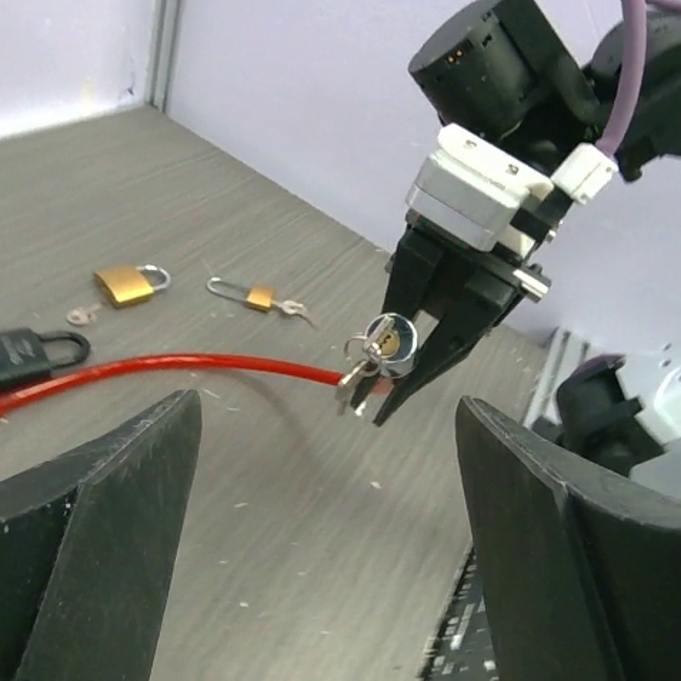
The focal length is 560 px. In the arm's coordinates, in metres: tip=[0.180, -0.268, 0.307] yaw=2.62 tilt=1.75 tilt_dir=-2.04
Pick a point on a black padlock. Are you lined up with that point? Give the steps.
Black padlock: pixel (9, 360)
Going straight down, the gripper lands: below the image
Offset right in the image ≈ -0.188 m
Offset up in the image ≈ 0.221 m
Image right, in the arm's axes = (cos(yaw), sin(yaw)) = (cos(2.62), sin(2.62)) = (-0.867, 0.498)
Image up, in the arm's axes = (-sin(yaw), cos(yaw)) = (-0.498, -0.867)
Move = offset right * image right + offset up * image up = -0.188 * (-0.867, 0.498) + 0.221 * (-0.498, -0.867) = (0.053, -0.285) m
Target = tip + move = (0.180, -0.268) + (0.053, -0.285) = (0.233, -0.553) m
Distance to move = sqrt(0.053^2 + (-0.285)^2) = 0.290 m
Lined up (within 0.02 m)? 0.290 >= 0.02, so no
